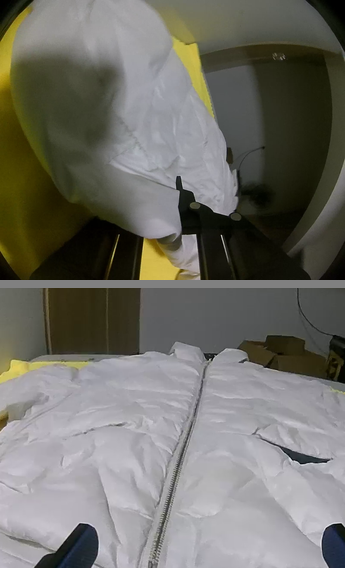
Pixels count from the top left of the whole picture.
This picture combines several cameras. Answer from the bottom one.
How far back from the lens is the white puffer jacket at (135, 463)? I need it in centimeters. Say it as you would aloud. Twenty-eight centimetres.
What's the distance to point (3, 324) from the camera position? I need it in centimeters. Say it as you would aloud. Seventy-one centimetres.
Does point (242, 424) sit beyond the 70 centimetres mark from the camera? No.
